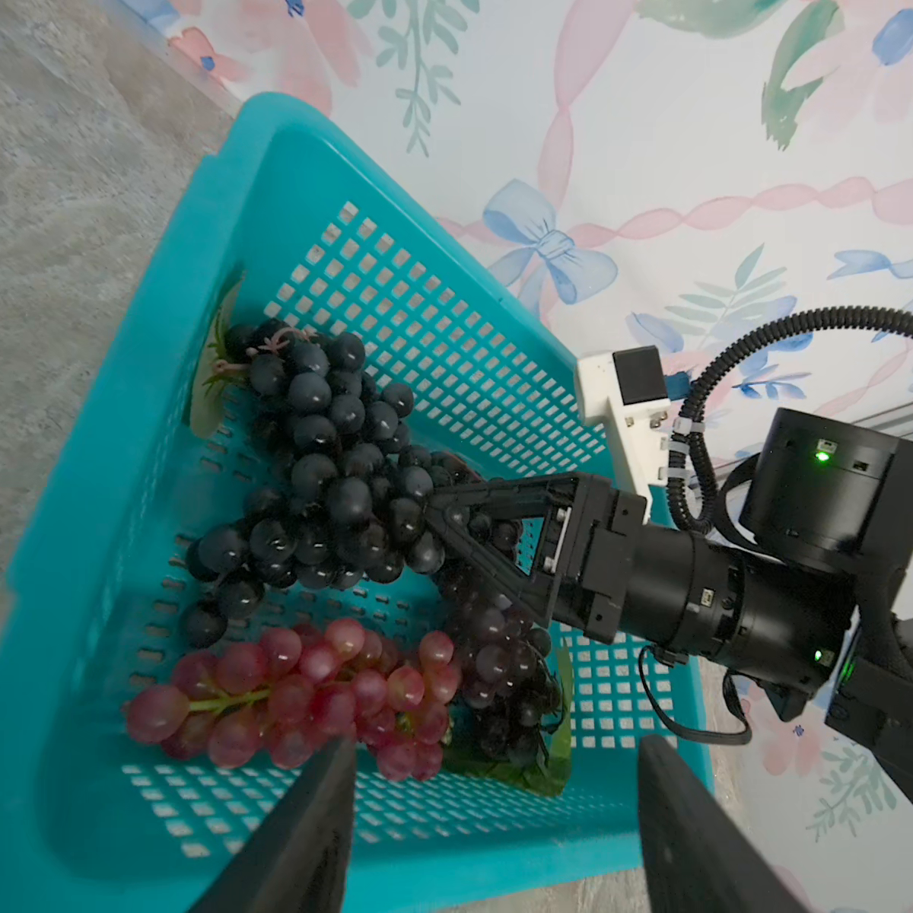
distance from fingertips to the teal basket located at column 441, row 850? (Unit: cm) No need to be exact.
10
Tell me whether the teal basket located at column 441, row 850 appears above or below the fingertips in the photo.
below
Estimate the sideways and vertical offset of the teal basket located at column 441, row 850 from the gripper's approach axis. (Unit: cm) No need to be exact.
2 left, then 9 down
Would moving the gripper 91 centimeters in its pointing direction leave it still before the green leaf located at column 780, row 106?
no
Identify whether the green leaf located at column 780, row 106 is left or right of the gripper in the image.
right
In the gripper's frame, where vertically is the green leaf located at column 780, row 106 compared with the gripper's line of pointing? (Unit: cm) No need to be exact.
14 up
